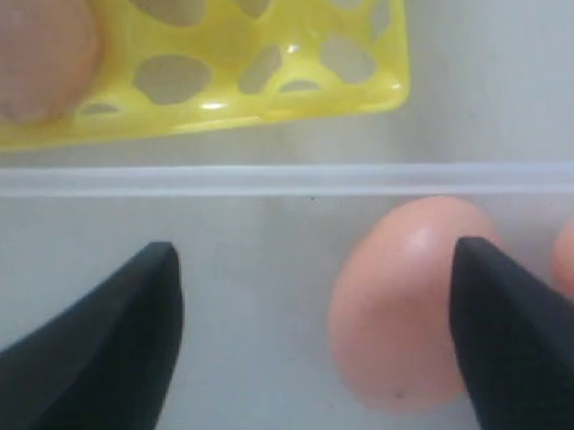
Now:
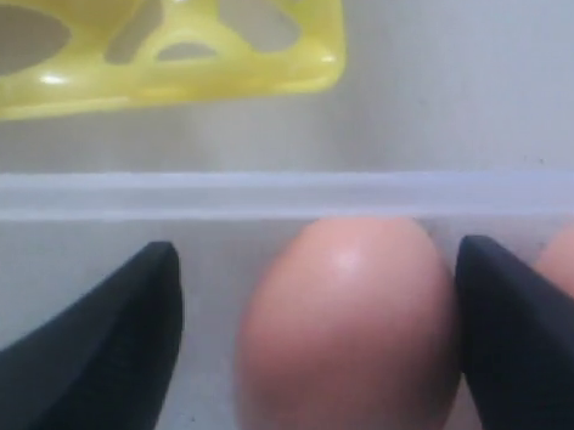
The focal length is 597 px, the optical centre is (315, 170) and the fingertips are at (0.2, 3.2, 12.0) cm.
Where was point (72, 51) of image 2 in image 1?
[214, 84]
